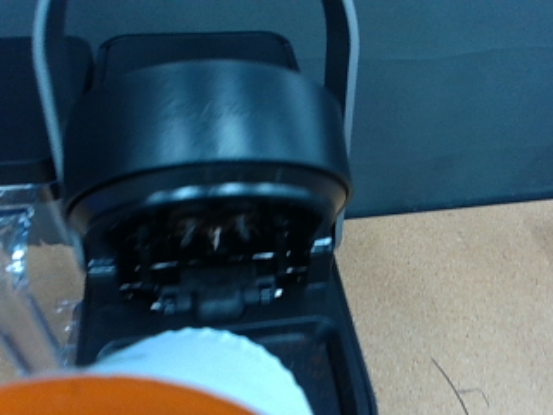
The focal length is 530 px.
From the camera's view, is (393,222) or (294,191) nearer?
(294,191)

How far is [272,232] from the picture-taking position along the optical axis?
252 mm

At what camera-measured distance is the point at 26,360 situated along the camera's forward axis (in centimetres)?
29.6

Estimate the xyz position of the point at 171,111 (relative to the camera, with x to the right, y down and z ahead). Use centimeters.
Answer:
(-3.4, -2.8, 15.8)

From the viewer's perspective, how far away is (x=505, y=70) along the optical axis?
59.9 centimetres

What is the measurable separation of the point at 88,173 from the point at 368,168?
1.640 feet

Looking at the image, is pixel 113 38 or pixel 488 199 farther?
pixel 488 199

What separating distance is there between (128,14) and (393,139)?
1.036 ft

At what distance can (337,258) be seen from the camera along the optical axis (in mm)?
610

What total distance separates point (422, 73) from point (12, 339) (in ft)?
1.523

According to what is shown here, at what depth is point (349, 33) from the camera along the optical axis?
0.202 m

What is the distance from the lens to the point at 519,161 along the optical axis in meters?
0.691

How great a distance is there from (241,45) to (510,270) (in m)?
0.438

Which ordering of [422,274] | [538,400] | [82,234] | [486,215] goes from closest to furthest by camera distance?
1. [82,234]
2. [538,400]
3. [422,274]
4. [486,215]

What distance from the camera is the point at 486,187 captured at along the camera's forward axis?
703 mm

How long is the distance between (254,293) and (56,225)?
0.388 ft

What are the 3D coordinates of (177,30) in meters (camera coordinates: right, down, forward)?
(-0.097, -0.159, 0.479)

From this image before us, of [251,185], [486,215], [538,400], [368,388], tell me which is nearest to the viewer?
[251,185]

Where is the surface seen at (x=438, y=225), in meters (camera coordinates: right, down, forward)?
(0.190, 0.023, 0.657)

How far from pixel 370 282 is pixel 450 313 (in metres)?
0.089

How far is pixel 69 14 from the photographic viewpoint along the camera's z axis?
459 mm

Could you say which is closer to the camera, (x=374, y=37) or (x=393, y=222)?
(x=374, y=37)

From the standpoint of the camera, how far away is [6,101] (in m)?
0.280
